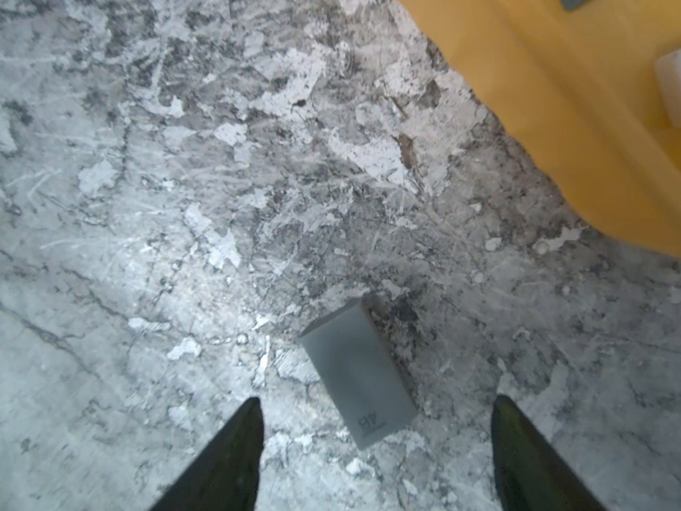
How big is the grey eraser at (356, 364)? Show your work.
Physical size ≈ 4.6 cm
Endpoints: (328, 315), (394, 432)
Apparent size = sqrt((394 - 328)^2 + (432 - 315)^2) = 134 px
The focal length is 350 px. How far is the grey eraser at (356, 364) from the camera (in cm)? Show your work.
Depth = focal length * physical size / apparent size = 350 * 4.6 / 134 = 12.0 cm
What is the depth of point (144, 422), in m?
0.132
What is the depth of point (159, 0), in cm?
12.9
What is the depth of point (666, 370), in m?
0.140
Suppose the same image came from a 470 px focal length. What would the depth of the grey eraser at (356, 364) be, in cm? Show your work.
Depth = focal length * physical size / apparent size = 470 * 4.6 / 134 = 16.1 cm
